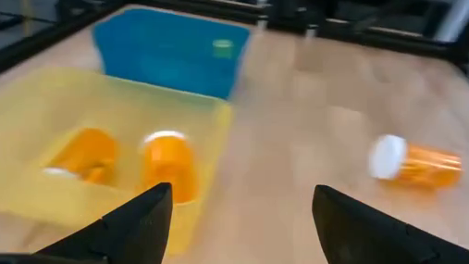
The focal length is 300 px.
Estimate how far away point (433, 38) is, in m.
0.719
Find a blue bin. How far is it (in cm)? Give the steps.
Position in the image: (167, 64)
Edges: (94, 35), (239, 64)
Size in the image = sqrt((239 - 94)^2 + (64 - 35)^2) = 148 px
True size ≈ 18.6 cm
Distance = focal length * true size / size in the image = 300 * 18.6 / 148 = 37.7 cm
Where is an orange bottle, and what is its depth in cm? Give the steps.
Position in the image: (169, 167)
Edges: (143, 165), (193, 167)
Size in the image = sqrt((193 - 143)^2 + (167 - 165)^2) = 50 px
True size ≈ 3.8 cm
Distance = focal length * true size / size in the image = 300 * 3.8 / 50 = 22.8 cm
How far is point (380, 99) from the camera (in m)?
0.467
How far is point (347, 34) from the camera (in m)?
0.680
